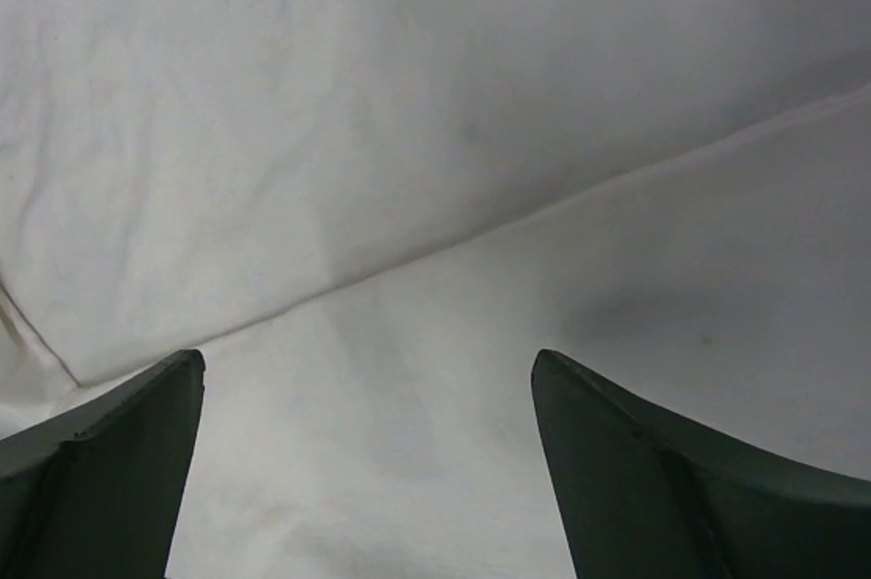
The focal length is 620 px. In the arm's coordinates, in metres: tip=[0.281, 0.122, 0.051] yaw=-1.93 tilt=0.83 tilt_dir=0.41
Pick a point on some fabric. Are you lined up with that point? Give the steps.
Fabric: pixel (355, 150)
Where the gripper would land if it went straight down: (450, 319)
Error right in the image ≈ -0.033 m
Error up in the image ≈ 0.048 m
Image right, in the arm's axes = (cos(yaw), sin(yaw)) = (cos(-1.93), sin(-1.93)) = (-0.352, -0.936)
Image up, in the arm's axes = (-sin(yaw), cos(yaw)) = (0.936, -0.352)
Move = error right × image right + error up × image up = -0.033 × (-0.352, -0.936) + 0.048 × (0.936, -0.352) = (0.057, 0.014) m
Goal = tip + move = (0.281, 0.122) + (0.057, 0.014) = (0.338, 0.136) m
Length of the move = √(0.057² + 0.014²) = 0.059 m
Lined up (within 0.02 m)? 0.059 ≥ 0.02, so no
